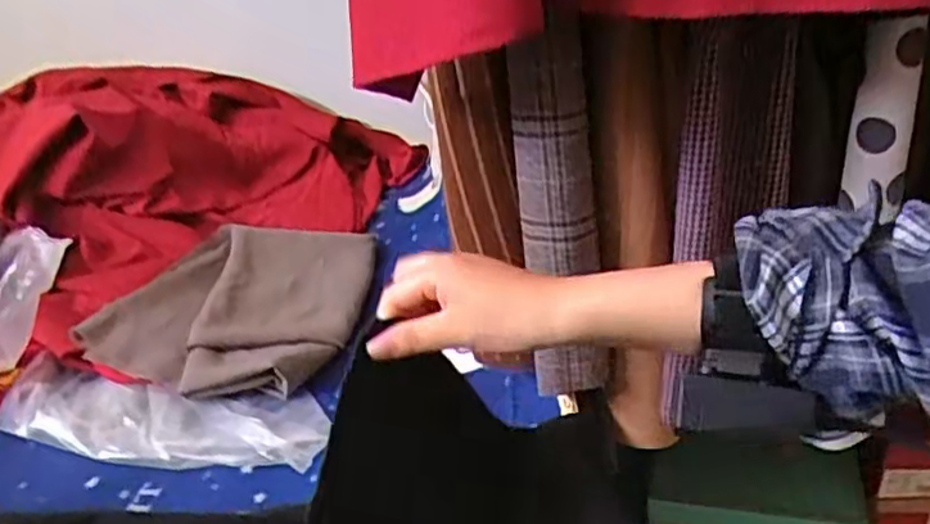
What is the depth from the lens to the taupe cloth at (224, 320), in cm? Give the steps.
Opposite edges: (72, 328), (345, 347)
Physical size across the view ≈ 30.2 cm
Size in the image = √((345 - 72)² + (347 - 328)²) = 274 px
Focal length ≈ 790 px
Distance from the camera = focal length · physical size / size in the image = 790 · 30.2 / 274 = 87.1 cm
